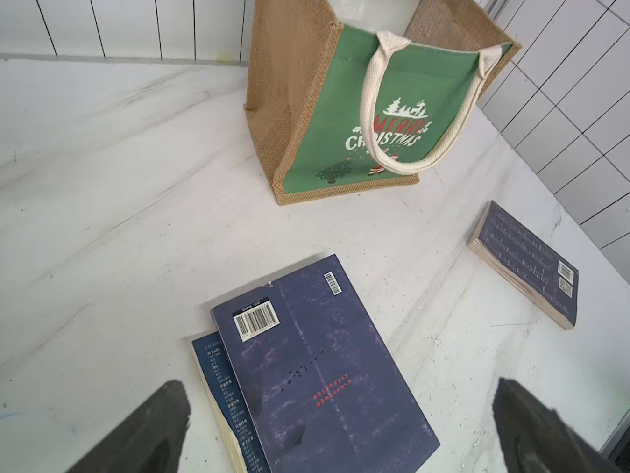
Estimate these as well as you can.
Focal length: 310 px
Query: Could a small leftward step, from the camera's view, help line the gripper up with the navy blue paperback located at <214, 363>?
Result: yes
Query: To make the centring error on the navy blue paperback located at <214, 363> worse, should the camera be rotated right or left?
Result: right
